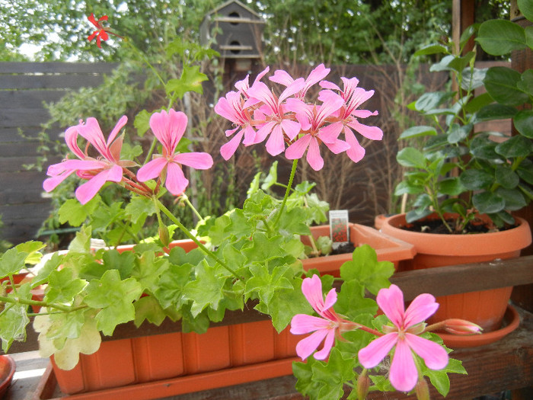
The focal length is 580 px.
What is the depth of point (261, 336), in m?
0.436
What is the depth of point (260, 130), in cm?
32.6
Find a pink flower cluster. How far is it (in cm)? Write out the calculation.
Location: (117, 166)
Edge pixels: (49, 168), (210, 155)
Size in the image = sqrt((210 - 49)**2 + (168 - 155)**2) = 162 px
Physical size ~ 8.2 cm
Depth = focal length * physical size / size in the image = 580 * 8.2 / 162 = 29.4 cm
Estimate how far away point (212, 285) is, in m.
0.368
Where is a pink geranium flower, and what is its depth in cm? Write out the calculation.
Location: (404, 338)
Edge pixels: (399, 288), (403, 391)
Size in the image = sqrt((403 - 399)**2 + (391 - 288)**2) = 103 px
Physical size ~ 4.6 cm
Depth = focal length * physical size / size in the image = 580 * 4.6 / 103 = 25.9 cm
